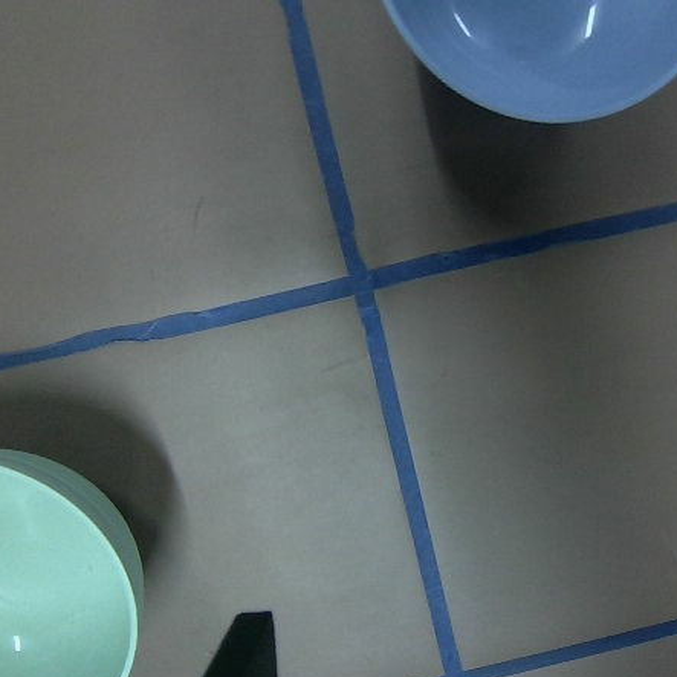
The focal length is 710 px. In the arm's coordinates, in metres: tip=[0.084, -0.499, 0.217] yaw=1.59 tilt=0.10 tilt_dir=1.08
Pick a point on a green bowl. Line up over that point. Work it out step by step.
Green bowl: pixel (38, 557)
Spot straight below the gripper: (421, 410)
Gap right in the picture: about -0.200 m
Gap up in the picture: about -0.068 m
Picture right, in the arm's axes = (cos(yaw), sin(yaw)) = (cos(1.59), sin(1.59)) = (-0.019, 1.000)
Picture up, in the arm's axes = (-sin(yaw), cos(yaw)) = (-1.000, -0.019)
Move = gap right * picture right + gap up * picture up = -0.200 * (-0.019, 1.000) + (-0.068) * (-1.000, -0.019) = (0.072, -0.199) m
Goal = tip + move = (0.084, -0.499) + (0.072, -0.199) = (0.156, -0.698) m
Length of the move = sqrt(0.072^2 + (-0.199)^2) = 0.212 m
Lined up to begin with (within 0.02 m)? 0.212 >= 0.02, so no
